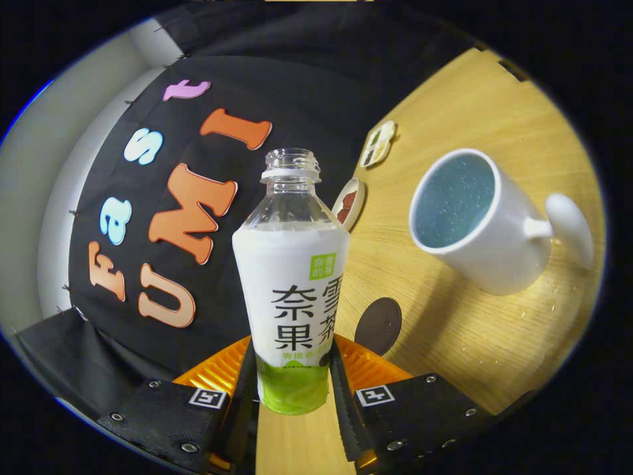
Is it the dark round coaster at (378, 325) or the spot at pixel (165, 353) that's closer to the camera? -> the dark round coaster at (378, 325)
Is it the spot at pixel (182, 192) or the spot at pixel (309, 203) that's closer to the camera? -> the spot at pixel (309, 203)
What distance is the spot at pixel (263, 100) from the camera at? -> roughly 72.8 cm
